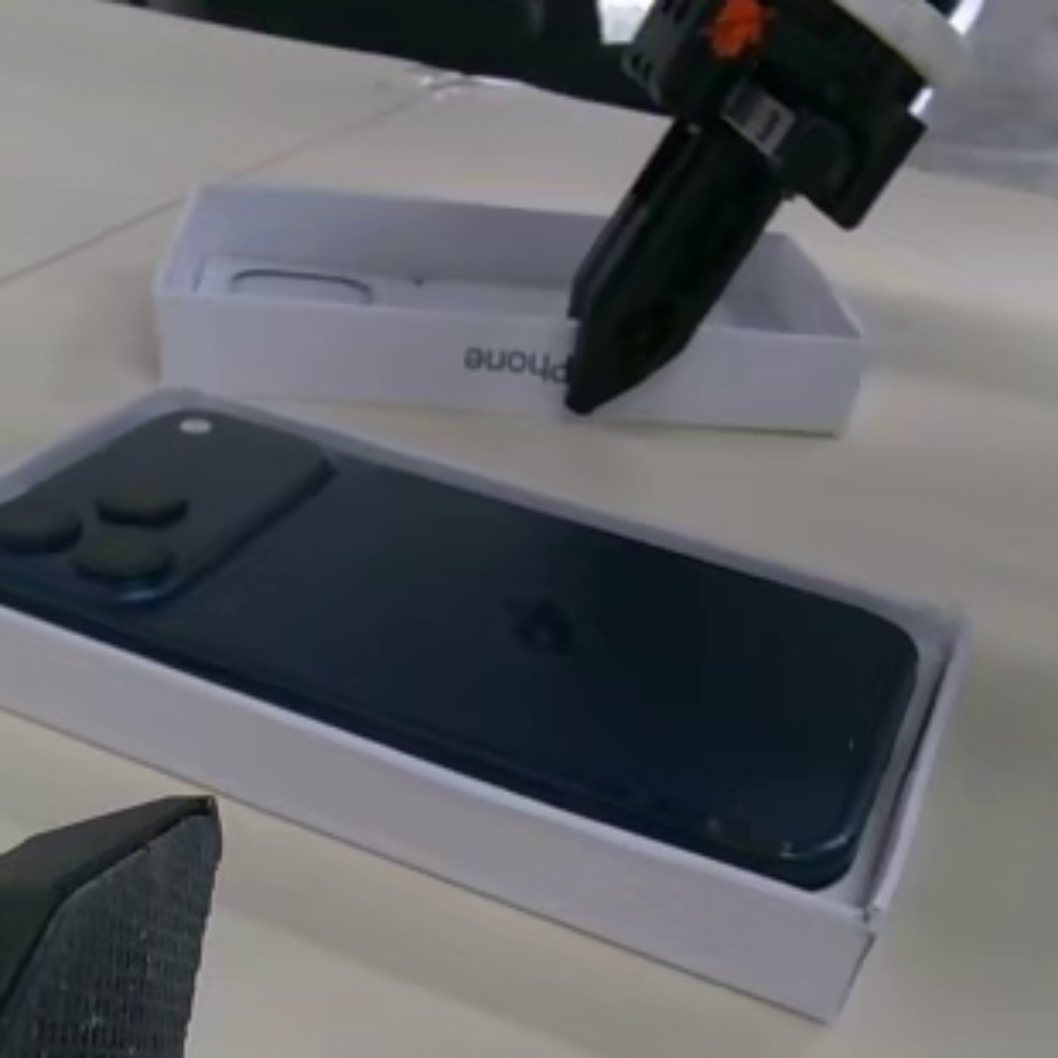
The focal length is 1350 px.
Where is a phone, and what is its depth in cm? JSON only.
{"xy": [261, 544], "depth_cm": 23.3}
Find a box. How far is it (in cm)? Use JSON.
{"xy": [725, 923], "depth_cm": 18.8}
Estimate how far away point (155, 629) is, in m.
0.210
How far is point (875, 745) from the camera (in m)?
0.207
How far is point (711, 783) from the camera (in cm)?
19.5
